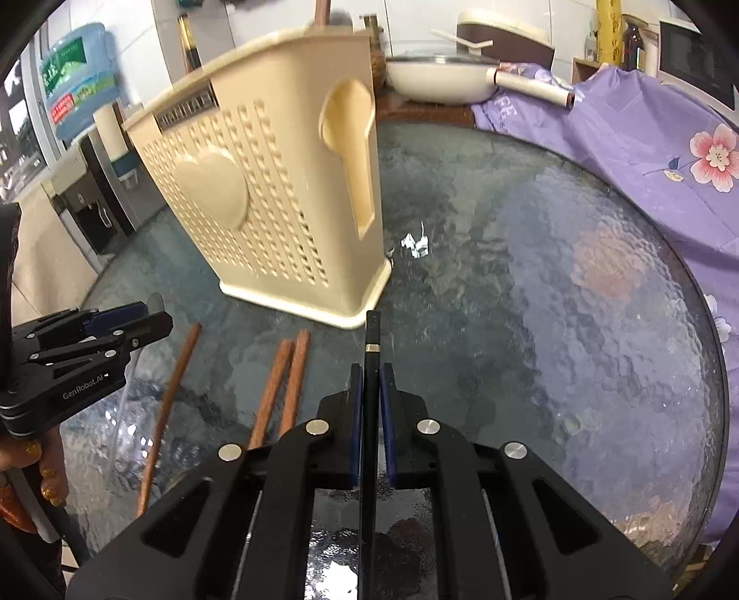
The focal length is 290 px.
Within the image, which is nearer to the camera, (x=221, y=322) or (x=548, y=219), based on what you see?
(x=221, y=322)

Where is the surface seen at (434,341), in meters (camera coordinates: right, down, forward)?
(0.039, 0.026, 0.164)

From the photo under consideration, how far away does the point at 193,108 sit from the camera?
0.266 feet

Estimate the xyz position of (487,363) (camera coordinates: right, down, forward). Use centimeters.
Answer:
(6.7, 3.7, 14.9)

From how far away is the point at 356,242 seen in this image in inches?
5.60

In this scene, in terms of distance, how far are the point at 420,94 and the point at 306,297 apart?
603 mm

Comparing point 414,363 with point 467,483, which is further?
point 414,363

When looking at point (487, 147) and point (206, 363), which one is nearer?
point (206, 363)

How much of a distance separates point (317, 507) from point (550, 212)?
0.308 metres

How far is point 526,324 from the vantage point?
16.1 centimetres

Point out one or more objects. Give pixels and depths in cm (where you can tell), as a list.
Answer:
- single brown chopstick (167, 406): 15.0 cm
- white pan (439, 79): 46.1 cm
- purple floral cloth (647, 153)
- black chopstick (371, 342)

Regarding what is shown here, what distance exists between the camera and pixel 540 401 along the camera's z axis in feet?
0.421

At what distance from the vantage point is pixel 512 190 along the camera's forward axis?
26.4 centimetres

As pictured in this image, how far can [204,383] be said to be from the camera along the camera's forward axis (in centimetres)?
16.3

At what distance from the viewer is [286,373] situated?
0.160m

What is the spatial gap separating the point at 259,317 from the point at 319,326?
0.049 metres

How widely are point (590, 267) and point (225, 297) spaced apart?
0.304 metres

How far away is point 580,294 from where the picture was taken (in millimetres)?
167
